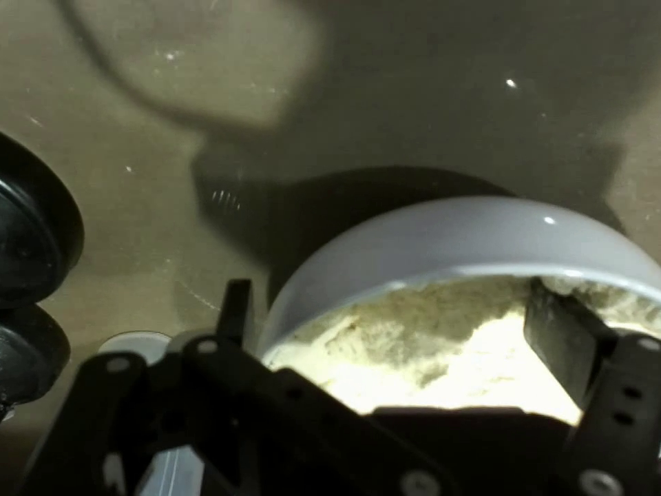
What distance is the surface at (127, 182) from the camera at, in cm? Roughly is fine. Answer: 20
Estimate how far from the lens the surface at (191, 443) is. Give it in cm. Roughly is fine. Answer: 12
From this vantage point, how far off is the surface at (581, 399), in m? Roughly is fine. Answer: 0.14
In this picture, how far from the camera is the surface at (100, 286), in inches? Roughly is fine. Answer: 10
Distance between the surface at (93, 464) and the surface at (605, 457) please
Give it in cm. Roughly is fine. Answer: 8
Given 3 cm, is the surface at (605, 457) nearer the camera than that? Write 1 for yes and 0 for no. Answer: 0
